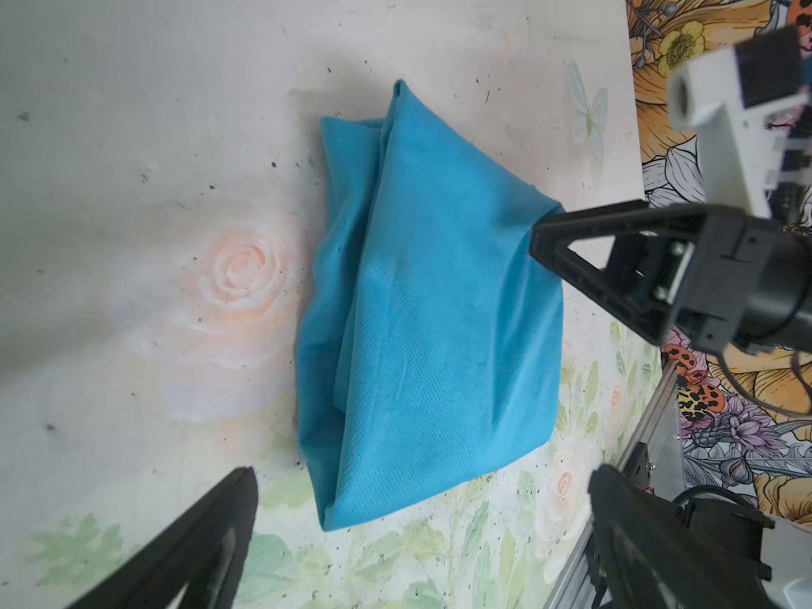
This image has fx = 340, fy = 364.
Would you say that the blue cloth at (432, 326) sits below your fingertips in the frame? no
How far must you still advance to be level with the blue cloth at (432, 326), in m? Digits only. 0.09
